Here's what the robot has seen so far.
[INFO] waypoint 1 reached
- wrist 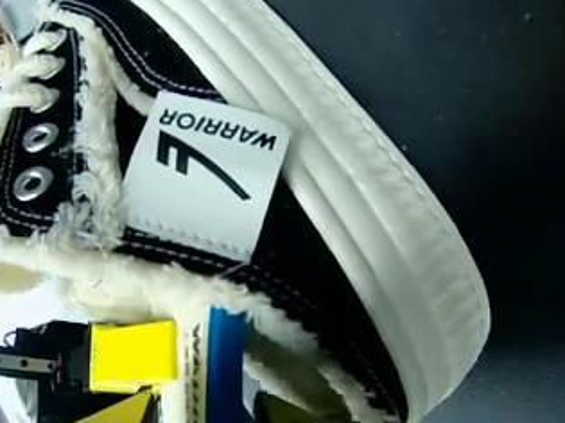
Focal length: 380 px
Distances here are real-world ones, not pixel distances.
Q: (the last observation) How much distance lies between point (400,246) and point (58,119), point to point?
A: 95mm
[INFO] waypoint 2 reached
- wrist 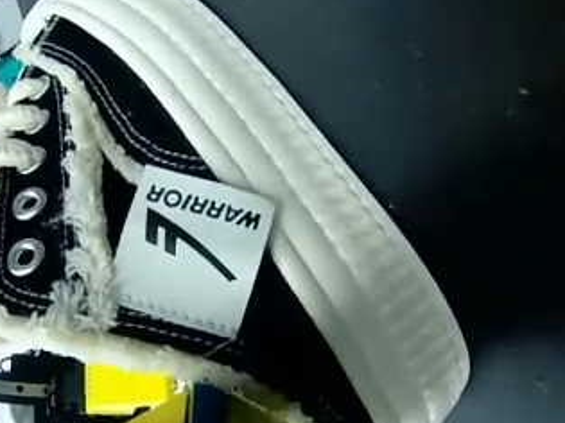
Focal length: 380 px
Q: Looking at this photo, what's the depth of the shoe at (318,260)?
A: 85mm
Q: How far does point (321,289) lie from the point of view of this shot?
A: 83mm
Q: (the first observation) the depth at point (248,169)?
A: 81mm
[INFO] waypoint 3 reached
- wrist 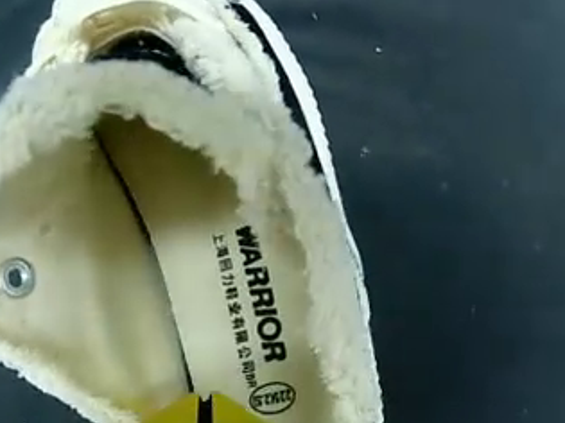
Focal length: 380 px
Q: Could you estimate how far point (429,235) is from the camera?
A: 153mm
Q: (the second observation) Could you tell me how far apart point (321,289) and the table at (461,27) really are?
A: 62mm
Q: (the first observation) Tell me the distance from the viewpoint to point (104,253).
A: 71mm
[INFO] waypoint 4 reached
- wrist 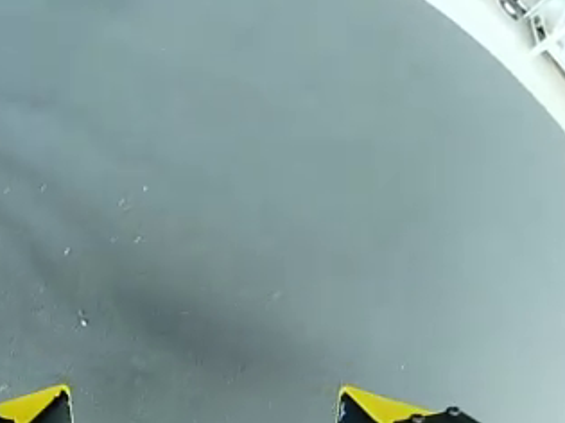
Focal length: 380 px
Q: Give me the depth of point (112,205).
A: 172mm
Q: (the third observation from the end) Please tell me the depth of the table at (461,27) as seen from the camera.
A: 59mm
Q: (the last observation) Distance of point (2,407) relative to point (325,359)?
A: 156mm
